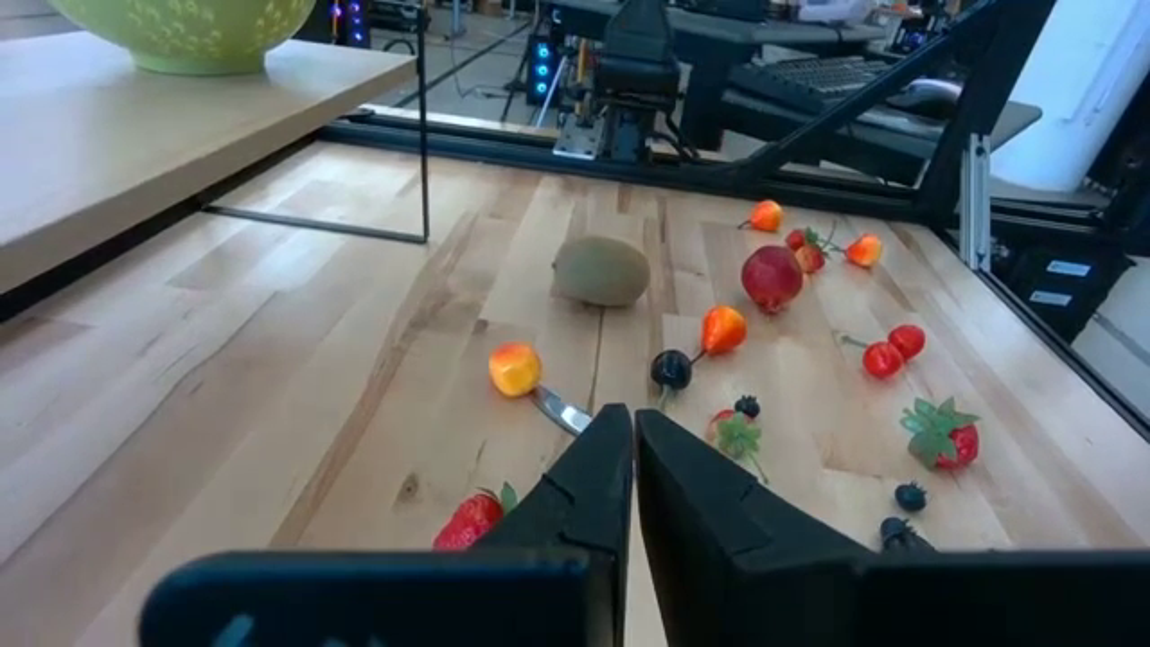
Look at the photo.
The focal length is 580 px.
After a top-bottom mirror of this image, would the red apple-like ball at x=773, y=272 sit in the right or left half?
right
Is pulling the strawberry at x=944, y=441 to the left in the photo a way to move it away from the brown-green kiwi-like ball at x=601, y=266?
no
To stack the strawberry at x=944, y=441 on top of the brown-green kiwi-like ball at x=601, y=266, which way across the picture must the strawberry at x=944, y=441 be moved, right or left?
left
